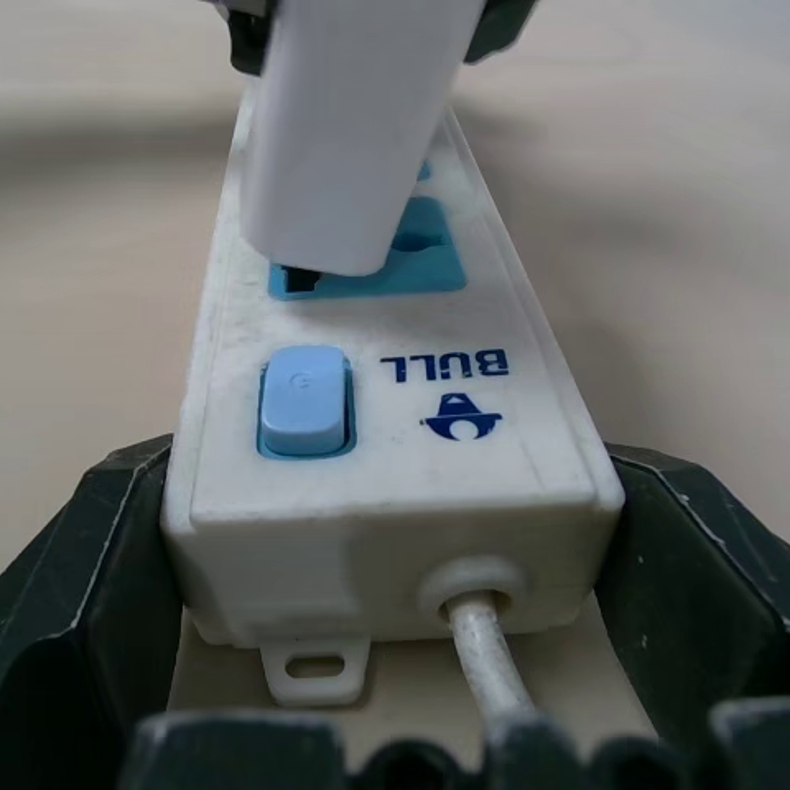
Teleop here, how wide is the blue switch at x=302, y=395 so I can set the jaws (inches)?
0.4 inches.
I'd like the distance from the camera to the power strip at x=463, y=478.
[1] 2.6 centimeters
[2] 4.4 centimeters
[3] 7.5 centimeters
3
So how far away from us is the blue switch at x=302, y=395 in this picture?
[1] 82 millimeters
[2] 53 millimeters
1
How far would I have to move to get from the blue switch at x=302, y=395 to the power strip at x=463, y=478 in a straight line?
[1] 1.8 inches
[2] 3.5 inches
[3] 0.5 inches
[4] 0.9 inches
4
